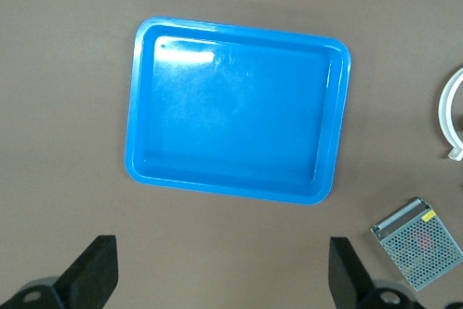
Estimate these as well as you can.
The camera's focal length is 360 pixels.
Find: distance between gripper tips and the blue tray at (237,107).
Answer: roughly 432 millimeters
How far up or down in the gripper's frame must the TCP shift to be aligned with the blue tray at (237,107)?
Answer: 46 millimeters up
